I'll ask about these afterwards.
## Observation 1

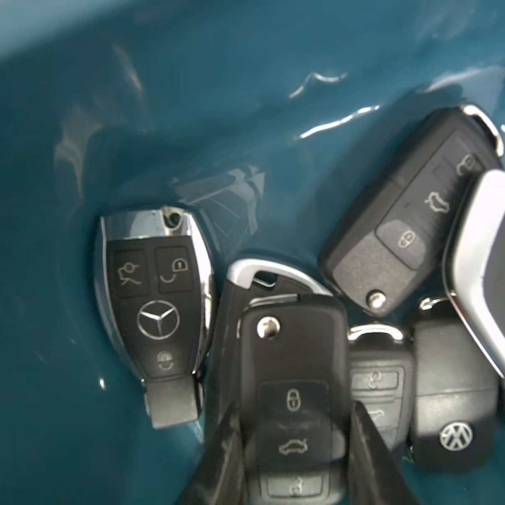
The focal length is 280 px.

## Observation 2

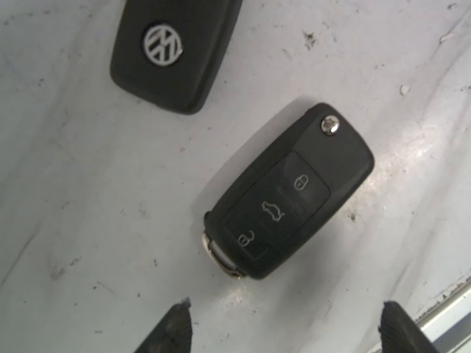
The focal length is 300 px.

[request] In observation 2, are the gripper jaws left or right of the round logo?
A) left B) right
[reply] B
